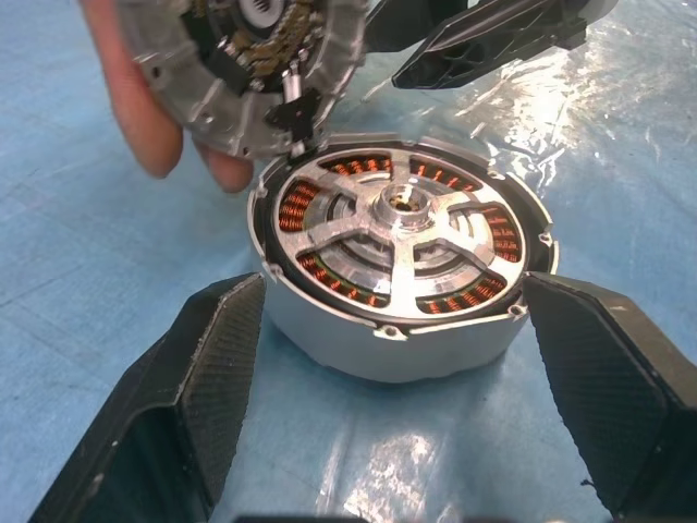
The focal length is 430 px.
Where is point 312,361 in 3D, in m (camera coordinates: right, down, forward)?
(-0.011, 0.030, 0.130)

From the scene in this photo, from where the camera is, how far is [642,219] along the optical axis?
0.634ft

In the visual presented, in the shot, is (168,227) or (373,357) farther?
(168,227)

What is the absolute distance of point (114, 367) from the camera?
4.78 inches

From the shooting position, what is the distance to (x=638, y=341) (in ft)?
0.214

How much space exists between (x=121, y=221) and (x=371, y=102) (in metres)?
0.151

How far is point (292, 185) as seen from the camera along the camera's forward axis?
0.139m

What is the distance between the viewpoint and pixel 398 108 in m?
0.245

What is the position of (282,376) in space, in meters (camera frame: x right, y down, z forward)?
(-0.020, 0.034, 0.125)

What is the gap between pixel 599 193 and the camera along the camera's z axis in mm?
204

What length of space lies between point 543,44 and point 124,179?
184 millimetres

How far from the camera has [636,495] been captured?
6.5cm

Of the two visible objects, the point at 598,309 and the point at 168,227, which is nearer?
the point at 598,309

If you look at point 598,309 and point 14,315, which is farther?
point 14,315

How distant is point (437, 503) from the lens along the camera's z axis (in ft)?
0.346

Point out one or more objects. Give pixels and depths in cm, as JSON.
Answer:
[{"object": "housing", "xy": [403, 327], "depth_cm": 10.6}, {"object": "spoked rotor", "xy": [410, 224], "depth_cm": 12.5}]

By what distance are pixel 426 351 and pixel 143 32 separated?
103mm
